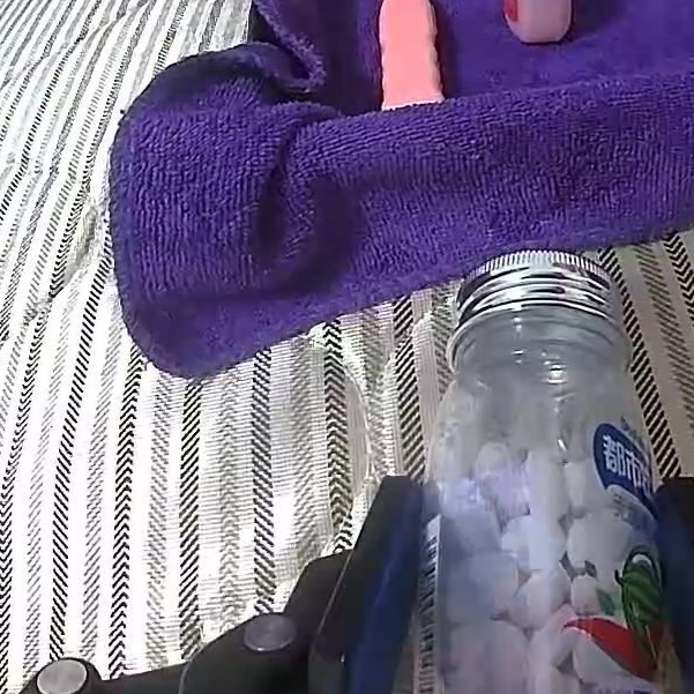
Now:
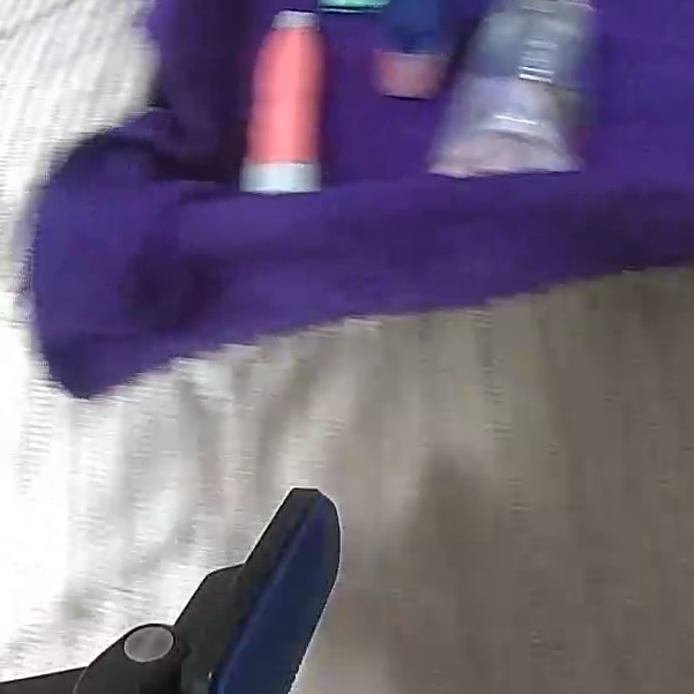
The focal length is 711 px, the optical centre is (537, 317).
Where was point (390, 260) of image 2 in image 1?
[552, 183]
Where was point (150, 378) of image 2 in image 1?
[268, 346]
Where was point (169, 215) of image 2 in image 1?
[288, 135]
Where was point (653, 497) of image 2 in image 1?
out of view
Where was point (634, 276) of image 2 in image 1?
out of view
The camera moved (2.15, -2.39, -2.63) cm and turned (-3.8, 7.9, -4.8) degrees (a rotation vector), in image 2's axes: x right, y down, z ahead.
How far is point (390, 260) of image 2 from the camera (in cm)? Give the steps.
Same point in image 1: (552, 183)
Lens distortion: small
Corrected for the turn = (552, 183) rotated by (3.8, -7.9, 4.8) degrees = (467, 130)
Shift in y = 130 − 260 = -130 px
Pixels from centre = 130 − 317 = -187 px
Depth = (focal length × move down − pixels from centre × move ahead) ÷ shift = (711 × (-2.39) − (-187) × (-2.63)) ÷ (-130) = (-1699.29 − 491.81) ÷ (-130) = -2191.1 ÷ (-130) = 16.9 cm
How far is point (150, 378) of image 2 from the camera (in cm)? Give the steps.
Same point in image 1: (268, 346)
Lens distortion: too large to triangulate
Depth by eye ≈ 16.4 cm
